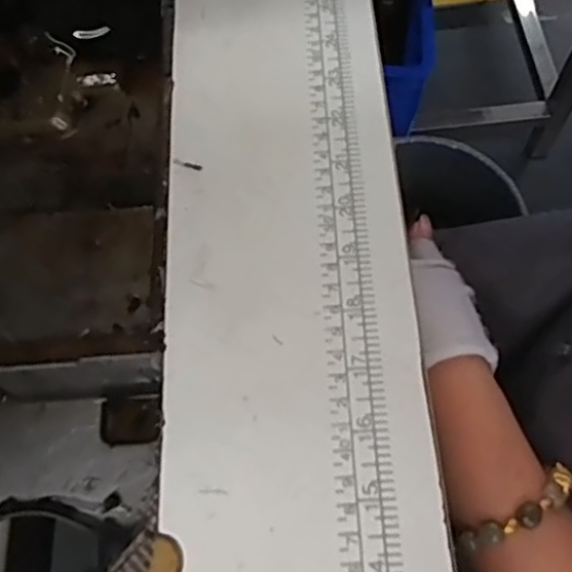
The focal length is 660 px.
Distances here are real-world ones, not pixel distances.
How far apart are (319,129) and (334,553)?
19.0 centimetres

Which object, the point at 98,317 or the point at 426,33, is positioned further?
the point at 426,33

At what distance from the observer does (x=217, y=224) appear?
12.22 inches

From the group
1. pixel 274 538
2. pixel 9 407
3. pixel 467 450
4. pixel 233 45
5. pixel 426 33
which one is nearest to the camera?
pixel 274 538

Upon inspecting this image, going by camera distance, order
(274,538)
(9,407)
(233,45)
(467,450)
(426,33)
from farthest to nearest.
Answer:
(426,33) → (9,407) → (233,45) → (467,450) → (274,538)

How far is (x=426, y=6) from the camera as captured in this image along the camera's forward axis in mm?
844

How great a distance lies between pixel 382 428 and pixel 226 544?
7.5 centimetres

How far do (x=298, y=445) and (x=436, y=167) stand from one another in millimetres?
646

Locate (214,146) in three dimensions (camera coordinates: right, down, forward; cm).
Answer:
(-3.6, -7.1, 32.6)

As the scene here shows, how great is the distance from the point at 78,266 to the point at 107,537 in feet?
0.489

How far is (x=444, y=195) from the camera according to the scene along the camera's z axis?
85.5 centimetres

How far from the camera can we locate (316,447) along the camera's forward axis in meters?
0.273

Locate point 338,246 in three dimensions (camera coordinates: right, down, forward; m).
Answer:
(0.024, -0.018, 0.303)

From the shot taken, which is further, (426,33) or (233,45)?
(426,33)

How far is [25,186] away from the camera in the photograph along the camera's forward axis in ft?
1.372

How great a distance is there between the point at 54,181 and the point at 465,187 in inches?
22.61

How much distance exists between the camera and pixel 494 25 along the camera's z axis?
1.218 m

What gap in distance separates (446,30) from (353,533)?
1.164 meters

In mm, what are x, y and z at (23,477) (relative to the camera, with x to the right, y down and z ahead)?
(-146, 105, 379)

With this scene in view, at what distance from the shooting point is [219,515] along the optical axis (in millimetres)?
266

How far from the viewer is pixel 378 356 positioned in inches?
11.20

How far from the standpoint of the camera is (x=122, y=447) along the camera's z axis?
15.02 inches

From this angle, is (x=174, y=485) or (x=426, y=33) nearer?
(x=174, y=485)
